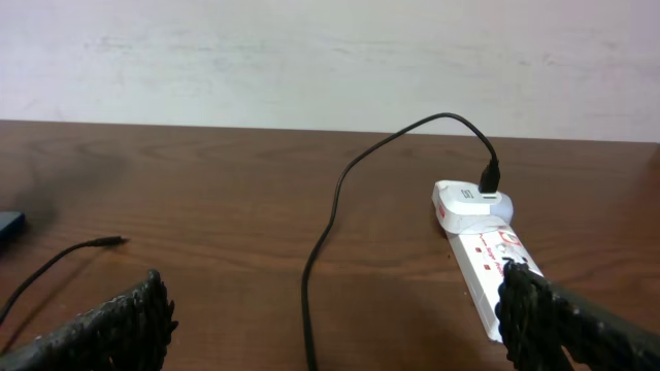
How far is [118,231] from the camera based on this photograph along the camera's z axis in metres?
0.371

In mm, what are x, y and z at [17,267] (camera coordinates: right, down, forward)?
(-302, 82, 324)

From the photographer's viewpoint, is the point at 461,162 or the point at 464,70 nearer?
the point at 461,162

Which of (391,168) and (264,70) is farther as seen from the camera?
(264,70)

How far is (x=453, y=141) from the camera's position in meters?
0.591

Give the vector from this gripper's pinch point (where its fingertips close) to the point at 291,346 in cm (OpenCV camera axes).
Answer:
(-2.7, 9.2, 16.4)

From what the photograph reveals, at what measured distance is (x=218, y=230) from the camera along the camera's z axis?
376 millimetres

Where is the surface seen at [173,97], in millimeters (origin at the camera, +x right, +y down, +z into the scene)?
(-278, -157, 604)

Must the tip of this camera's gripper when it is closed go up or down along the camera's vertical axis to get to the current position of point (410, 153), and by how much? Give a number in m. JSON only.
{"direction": "up", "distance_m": 0.085}

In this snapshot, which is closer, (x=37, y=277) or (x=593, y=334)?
(x=593, y=334)

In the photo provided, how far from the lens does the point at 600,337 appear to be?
0.064 m

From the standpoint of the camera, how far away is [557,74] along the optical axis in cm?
55.3

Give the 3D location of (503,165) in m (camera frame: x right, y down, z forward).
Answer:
(0.275, -0.029, 0.519)

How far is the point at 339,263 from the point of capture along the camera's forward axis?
13.20 inches

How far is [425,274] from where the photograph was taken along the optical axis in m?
0.323

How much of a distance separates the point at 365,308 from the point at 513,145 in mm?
446

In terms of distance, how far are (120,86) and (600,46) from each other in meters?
0.814

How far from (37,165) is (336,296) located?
19.74 inches

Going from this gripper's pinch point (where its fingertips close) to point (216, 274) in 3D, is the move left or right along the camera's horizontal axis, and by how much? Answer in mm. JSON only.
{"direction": "left", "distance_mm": 106}

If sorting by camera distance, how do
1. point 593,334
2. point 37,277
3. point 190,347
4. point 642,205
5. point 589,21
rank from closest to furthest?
1. point 593,334
2. point 190,347
3. point 37,277
4. point 642,205
5. point 589,21

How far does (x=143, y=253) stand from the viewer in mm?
343

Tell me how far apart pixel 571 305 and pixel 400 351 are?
0.688ft

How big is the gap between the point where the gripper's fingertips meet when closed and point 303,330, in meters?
0.196

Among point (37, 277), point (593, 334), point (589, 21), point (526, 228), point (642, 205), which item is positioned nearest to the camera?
point (593, 334)

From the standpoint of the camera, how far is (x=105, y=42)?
1.841 feet

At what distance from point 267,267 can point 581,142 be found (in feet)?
1.973

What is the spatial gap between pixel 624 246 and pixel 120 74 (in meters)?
0.774
